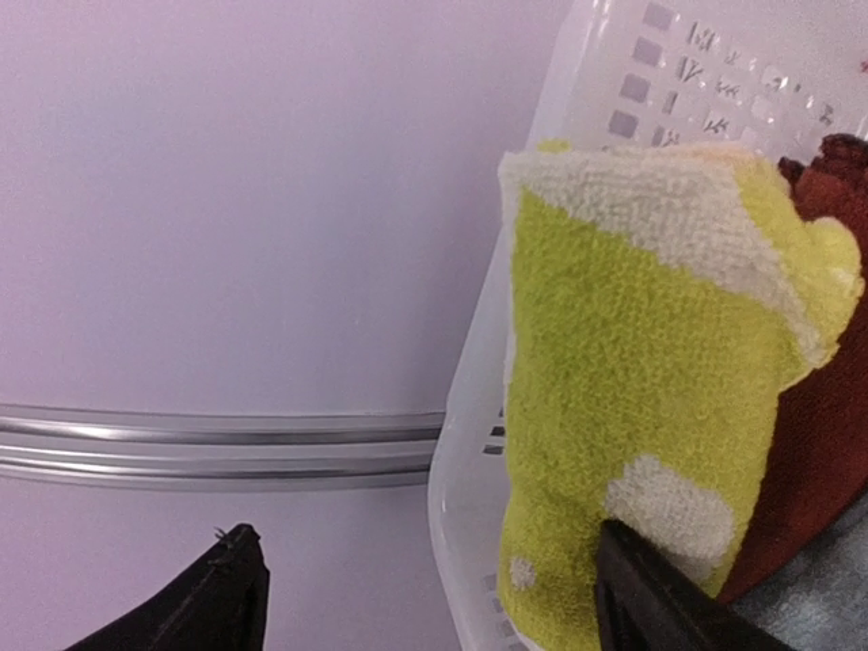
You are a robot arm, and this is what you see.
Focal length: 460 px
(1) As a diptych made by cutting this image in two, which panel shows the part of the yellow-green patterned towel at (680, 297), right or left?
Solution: Right
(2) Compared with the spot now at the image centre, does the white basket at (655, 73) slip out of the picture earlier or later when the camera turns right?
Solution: Later
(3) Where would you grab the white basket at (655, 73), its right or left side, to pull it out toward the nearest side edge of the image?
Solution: Right
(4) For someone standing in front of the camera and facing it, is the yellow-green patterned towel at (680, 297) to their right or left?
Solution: Left
